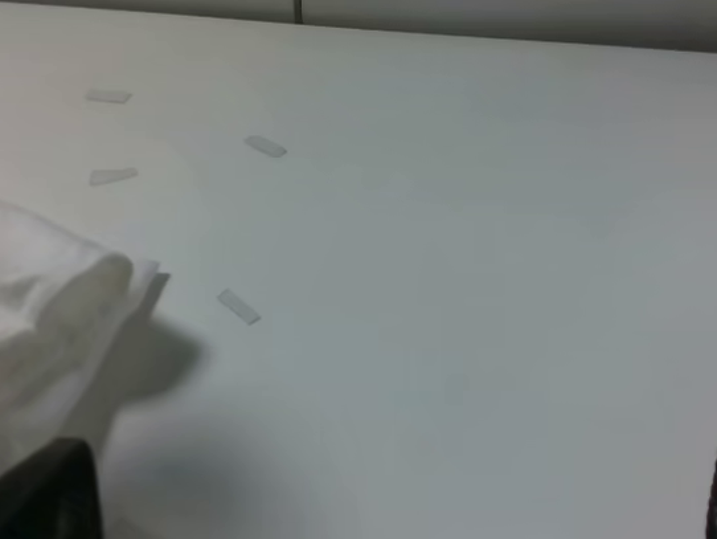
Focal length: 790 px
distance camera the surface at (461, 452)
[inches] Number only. 13.6
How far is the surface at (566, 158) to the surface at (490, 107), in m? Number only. 0.072
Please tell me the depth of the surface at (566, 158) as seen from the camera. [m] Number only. 0.521
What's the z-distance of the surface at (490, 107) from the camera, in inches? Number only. 22.1
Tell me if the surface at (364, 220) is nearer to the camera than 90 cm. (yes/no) yes
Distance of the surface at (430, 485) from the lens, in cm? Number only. 33.3
